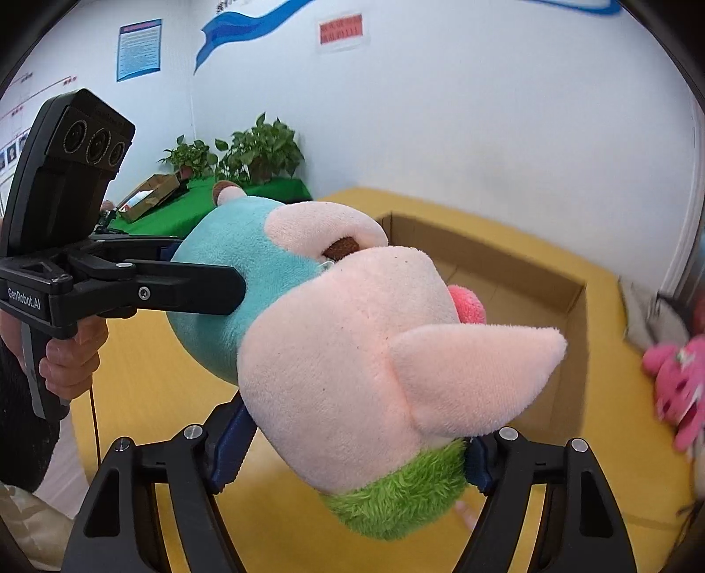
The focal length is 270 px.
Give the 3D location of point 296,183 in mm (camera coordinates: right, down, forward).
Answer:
(-254, -586, 1211)

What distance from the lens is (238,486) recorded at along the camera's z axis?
212mm

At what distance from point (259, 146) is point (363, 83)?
0.53 metres

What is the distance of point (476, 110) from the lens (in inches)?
23.92

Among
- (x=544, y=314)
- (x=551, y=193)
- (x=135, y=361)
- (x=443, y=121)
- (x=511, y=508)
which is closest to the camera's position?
(x=511, y=508)

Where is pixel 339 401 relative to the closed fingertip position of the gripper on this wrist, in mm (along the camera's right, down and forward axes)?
(-4, -11, -61)

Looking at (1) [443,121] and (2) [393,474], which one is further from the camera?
(1) [443,121]

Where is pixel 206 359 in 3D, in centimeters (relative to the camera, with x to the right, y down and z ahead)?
(-6.2, 2.4, 10.4)

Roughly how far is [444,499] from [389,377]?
0.06 m

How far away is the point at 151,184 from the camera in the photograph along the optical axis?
107.9 centimetres

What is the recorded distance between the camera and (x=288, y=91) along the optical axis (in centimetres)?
93.5

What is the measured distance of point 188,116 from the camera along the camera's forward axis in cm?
155.2

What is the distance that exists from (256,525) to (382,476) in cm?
21.6

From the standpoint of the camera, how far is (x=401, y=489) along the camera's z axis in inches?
2.68

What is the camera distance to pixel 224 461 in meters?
0.07

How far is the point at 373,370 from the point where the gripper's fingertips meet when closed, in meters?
0.06

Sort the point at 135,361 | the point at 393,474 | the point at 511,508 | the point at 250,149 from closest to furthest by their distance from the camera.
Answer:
the point at 511,508 < the point at 393,474 < the point at 135,361 < the point at 250,149

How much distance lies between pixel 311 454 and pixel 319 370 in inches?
1.05

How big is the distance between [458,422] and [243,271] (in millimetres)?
86

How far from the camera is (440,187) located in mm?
836

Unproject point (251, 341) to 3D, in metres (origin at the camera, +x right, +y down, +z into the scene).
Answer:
(-0.030, 0.012, 0.079)

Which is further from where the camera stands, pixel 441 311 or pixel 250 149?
pixel 250 149

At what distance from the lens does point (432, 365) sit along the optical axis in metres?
0.07

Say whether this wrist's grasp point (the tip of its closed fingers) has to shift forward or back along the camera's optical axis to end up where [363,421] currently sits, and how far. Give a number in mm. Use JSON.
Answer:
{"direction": "back", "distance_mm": 61}

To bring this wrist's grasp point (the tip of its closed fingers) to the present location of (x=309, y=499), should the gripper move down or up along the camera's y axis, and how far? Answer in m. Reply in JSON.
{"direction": "down", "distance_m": 0.151}

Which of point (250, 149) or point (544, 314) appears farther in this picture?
point (250, 149)
